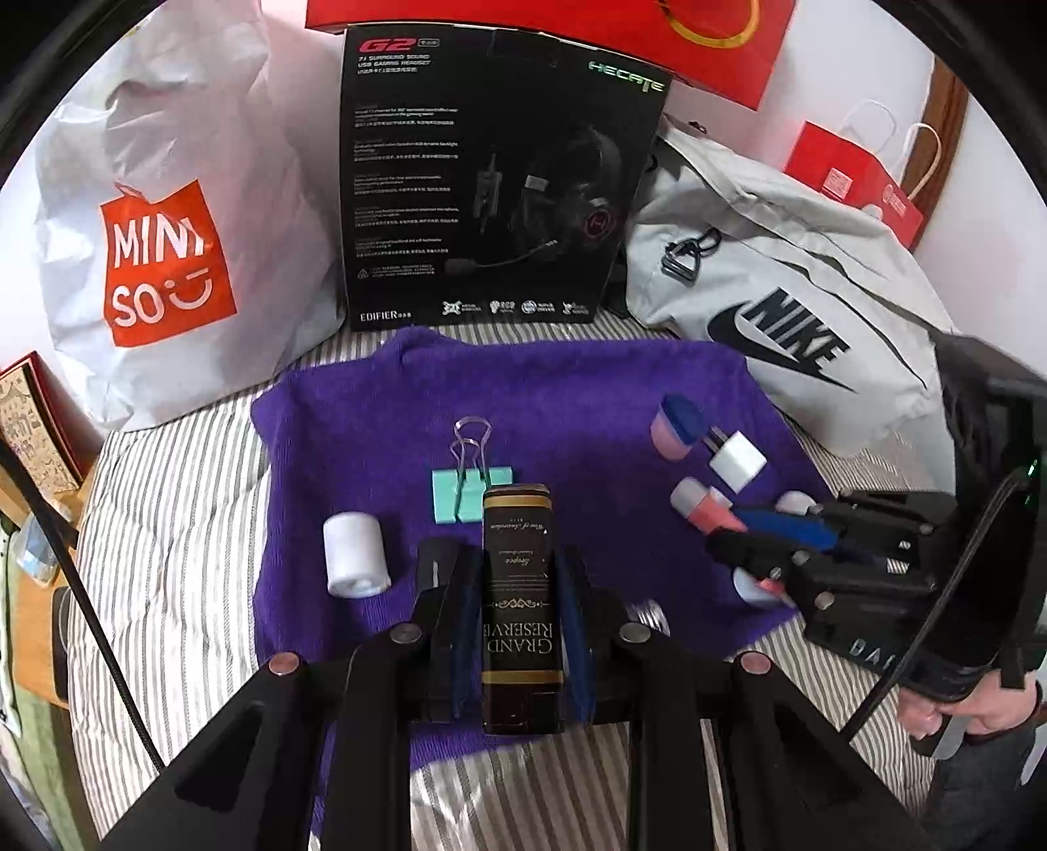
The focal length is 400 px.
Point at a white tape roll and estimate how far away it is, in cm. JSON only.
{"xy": [358, 571], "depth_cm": 15.7}
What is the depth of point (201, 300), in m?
0.147
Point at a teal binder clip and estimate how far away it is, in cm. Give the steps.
Location: (459, 489)
Edges: (432, 471), (510, 467)
Size in pixels = √((510 - 432)² + (471 - 467)²) = 78 px
Physical size ≈ 4.0 cm
Distance from the camera = focal length · physical size / size in pixels = 400 · 4.0 / 78 = 20.5 cm
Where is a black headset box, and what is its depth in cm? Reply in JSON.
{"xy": [496, 152], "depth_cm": 19.9}
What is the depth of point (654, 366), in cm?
28.2
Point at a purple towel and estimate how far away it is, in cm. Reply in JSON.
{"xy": [354, 435], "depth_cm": 21.6}
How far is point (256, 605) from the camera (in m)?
0.136
